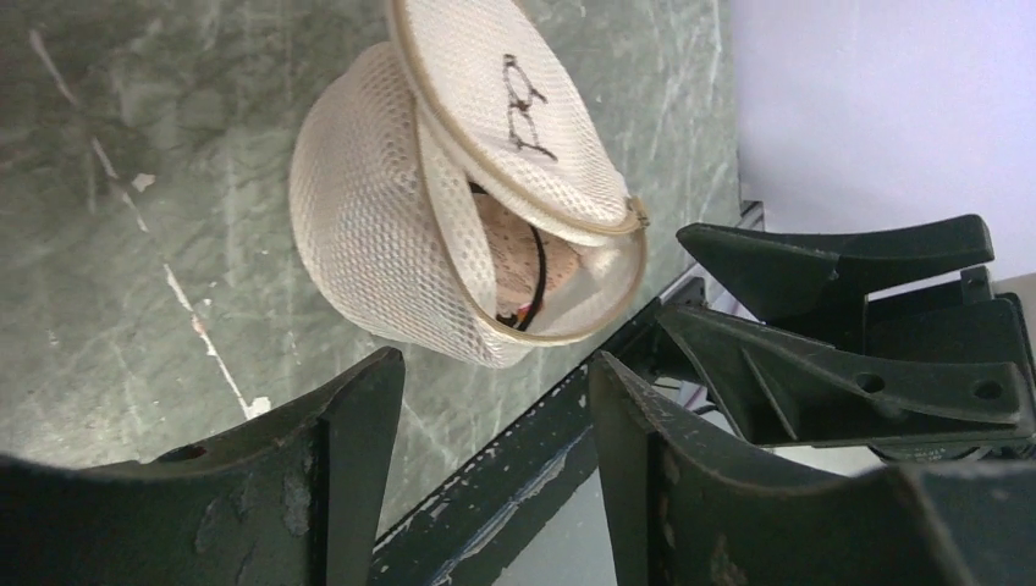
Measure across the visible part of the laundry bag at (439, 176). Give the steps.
True size: about 14.8 cm
Endpoints: (369, 49), (534, 347)
Size in pixels = sqrt((534 - 369)^2 + (347 - 49)^2) = 341 px
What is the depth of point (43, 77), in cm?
20.2
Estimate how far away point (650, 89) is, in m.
0.489
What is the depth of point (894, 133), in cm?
56.8
